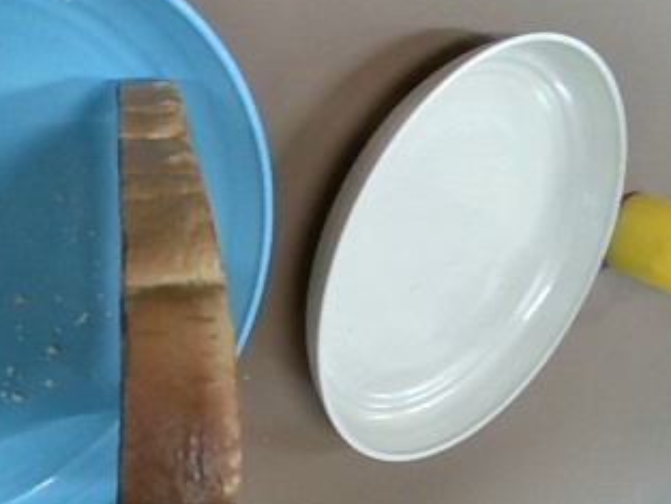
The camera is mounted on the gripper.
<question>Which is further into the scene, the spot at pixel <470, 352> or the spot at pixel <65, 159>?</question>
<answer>The spot at pixel <470, 352>.</answer>
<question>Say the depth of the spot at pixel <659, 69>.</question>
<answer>0.479 metres.</answer>
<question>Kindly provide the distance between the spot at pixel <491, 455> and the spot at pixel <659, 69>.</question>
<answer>0.245 metres.</answer>
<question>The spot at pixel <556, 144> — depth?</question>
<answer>0.417 metres.</answer>
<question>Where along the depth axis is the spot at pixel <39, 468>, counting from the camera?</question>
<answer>0.273 metres.</answer>
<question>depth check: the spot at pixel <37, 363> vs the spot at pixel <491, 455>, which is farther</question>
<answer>The spot at pixel <491, 455>.</answer>
